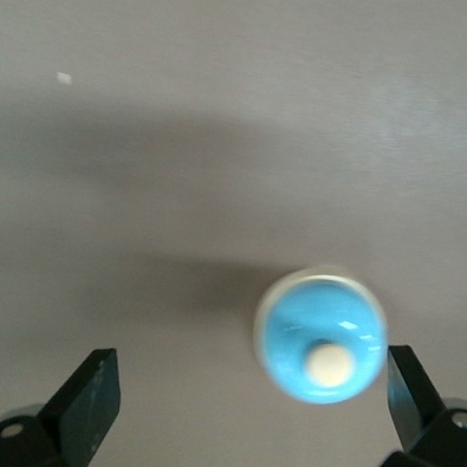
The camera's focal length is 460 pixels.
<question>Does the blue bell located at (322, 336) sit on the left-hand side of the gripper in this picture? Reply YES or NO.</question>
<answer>NO.</answer>
